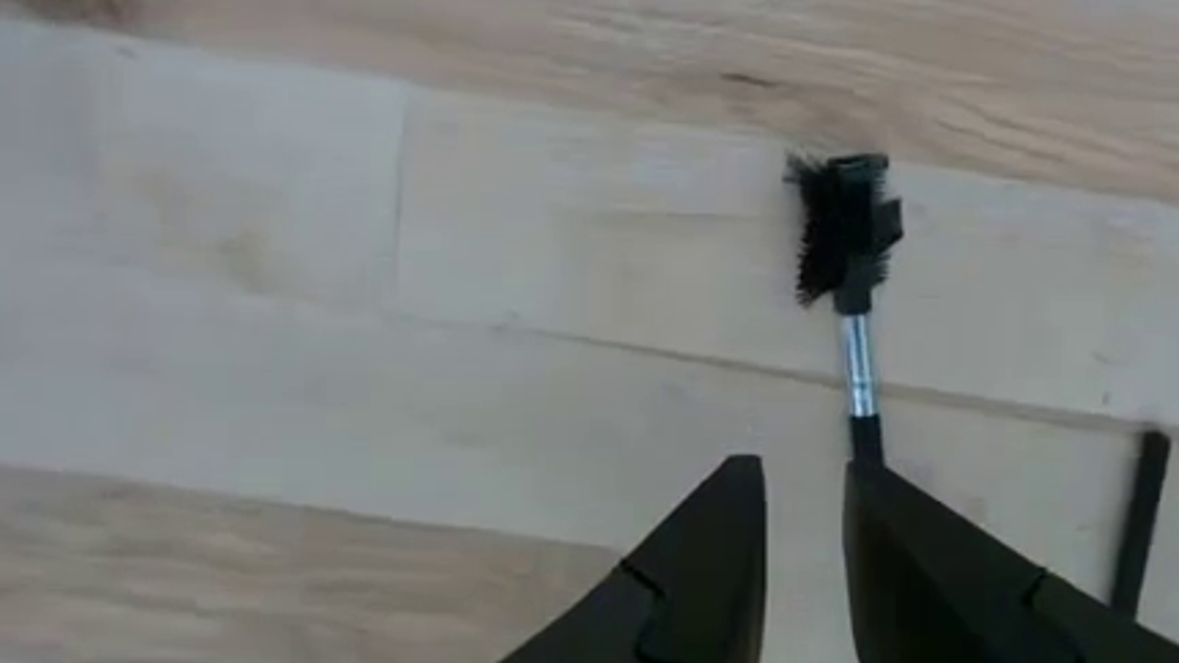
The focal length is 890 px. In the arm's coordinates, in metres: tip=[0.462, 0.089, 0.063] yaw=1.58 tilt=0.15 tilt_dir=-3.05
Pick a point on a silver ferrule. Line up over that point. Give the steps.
Silver ferrule: pixel (859, 346)
Spot straight below the gripper: (780, 362)
Error right in the image ≈ 0.016 m
Error up in the image ≈ 0.003 m
Image right, in the arm's axes = (cos(yaw), sin(yaw)) = (cos(1.58), sin(1.58)) = (-0.009, 1.000)
Image up, in the arm's axes = (-sin(yaw), cos(yaw)) = (-1.000, -0.009)
Move = error right × image right + error up × image up = 0.016 × (-0.009, 1.000) + 0.003 × (-1.000, -0.009) = (-0.003, 0.016) m
Target = tip + move = (0.462, 0.089) + (-0.003, 0.016) = (0.459, 0.105) m
Length of the move = √((-0.003)² + 0.016²) = 0.016 m
Lined up already (within 0.02 m)? 0.016 < 0.02, so yes
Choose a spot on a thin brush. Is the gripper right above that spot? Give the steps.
Thin brush: pixel (851, 228)
Spot straight below the gripper: (780, 362)
Error right in the image ≈ 0.013 m
Error up in the image ≈ 0.027 m
Image right, in the arm's axes = (cos(yaw), sin(yaw)) = (cos(1.58), sin(1.58)) = (-0.009, 1.000)
Image up, in the arm's axes = (-sin(yaw), cos(yaw)) = (-1.000, -0.009)
Move = error right × image right + error up × image up = 0.013 × (-0.009, 1.000) + 0.027 × (-1.000, -0.009) = (-0.027, 0.013) m
Target = tip + move = (0.462, 0.089) + (-0.027, 0.013) = (0.435, 0.102) m
Length of the move = √((-0.027)² + 0.013²) = 0.030 m
Lined up (within 0.02 m)? 0.030 ≥ 0.02, so no
